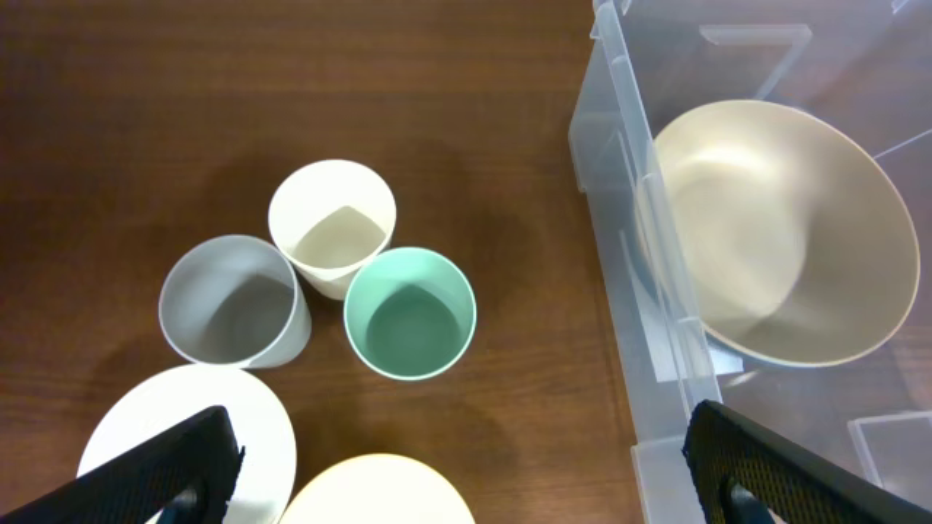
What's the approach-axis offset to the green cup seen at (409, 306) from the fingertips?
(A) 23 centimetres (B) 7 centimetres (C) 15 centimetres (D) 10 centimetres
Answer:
(A)
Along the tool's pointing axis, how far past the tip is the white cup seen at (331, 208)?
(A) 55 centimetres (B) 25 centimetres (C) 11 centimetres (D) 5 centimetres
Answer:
(B)
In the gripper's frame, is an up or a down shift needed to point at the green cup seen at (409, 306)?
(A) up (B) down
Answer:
(B)
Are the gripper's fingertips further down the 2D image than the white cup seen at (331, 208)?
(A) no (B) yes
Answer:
(B)
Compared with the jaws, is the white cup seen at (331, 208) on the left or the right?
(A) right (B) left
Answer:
(B)
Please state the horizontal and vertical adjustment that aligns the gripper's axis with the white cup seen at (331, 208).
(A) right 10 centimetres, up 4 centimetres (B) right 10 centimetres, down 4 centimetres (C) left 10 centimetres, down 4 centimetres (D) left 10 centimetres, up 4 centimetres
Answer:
(C)
